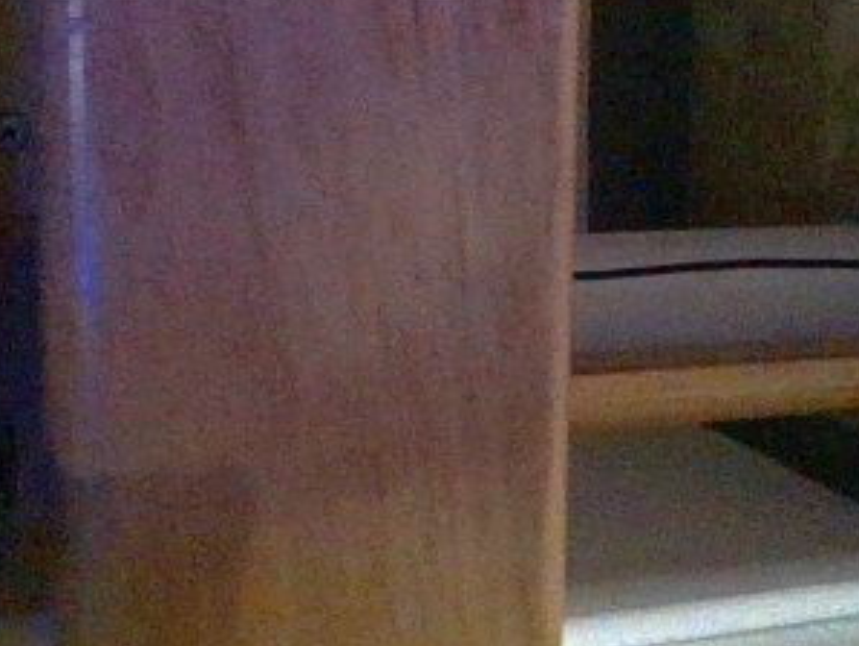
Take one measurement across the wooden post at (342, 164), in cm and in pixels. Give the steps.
True size ≈ 4.0 cm
Endpoints: (47, 164), (577, 164)
Apparent size = 577 − 47 = 530 px
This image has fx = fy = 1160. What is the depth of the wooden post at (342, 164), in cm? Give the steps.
Distance from the camera = focal length × true size / apparent size = 1160 × 4.0 / 530 = 8.8 cm
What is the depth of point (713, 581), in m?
0.62
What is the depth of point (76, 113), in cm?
8.5
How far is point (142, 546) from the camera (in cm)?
8.9
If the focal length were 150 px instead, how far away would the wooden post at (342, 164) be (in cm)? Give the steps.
Distance from the camera = focal length × true size / apparent size = 150 × 4.0 / 530 = 1.1 cm
